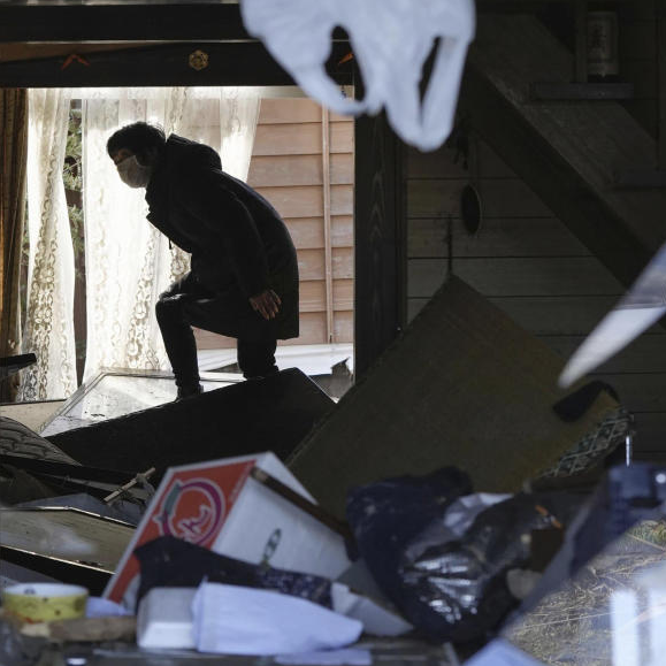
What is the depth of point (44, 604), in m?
2.686
